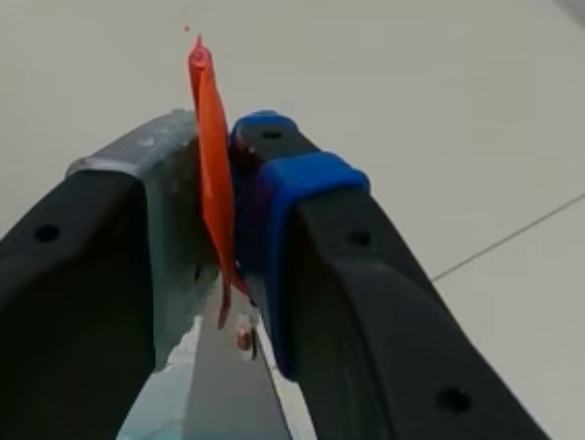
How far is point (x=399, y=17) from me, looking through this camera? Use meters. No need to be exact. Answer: 0.46
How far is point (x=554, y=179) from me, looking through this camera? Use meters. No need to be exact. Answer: 0.41
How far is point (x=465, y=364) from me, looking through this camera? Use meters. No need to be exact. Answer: 0.07
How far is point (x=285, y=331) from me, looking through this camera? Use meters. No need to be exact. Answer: 0.11
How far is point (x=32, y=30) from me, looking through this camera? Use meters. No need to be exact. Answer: 0.41
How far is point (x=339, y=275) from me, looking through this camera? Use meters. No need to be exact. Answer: 0.08
